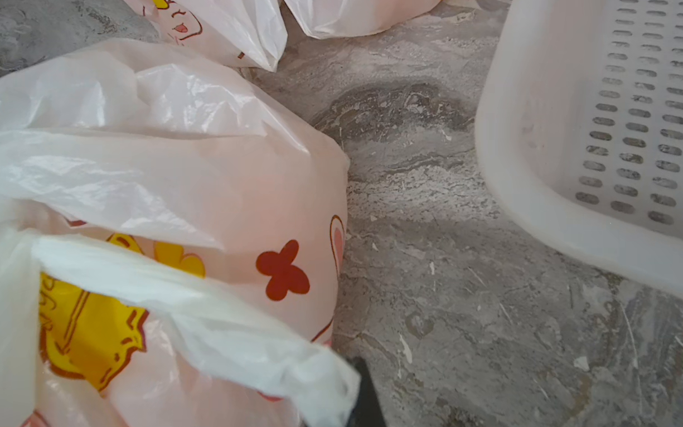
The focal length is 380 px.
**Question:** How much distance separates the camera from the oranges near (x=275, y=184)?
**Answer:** Its depth is about 16.6 centimeters.

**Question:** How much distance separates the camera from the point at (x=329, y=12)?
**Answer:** Its depth is about 22.9 centimeters.

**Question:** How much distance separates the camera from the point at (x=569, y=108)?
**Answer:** Its depth is about 21.8 centimeters.

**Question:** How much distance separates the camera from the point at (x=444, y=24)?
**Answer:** Its depth is about 27.7 centimeters.

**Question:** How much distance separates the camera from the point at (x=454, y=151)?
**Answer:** Its depth is about 23.6 centimeters.

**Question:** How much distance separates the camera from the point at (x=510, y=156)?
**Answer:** Its depth is about 11.0 centimeters.

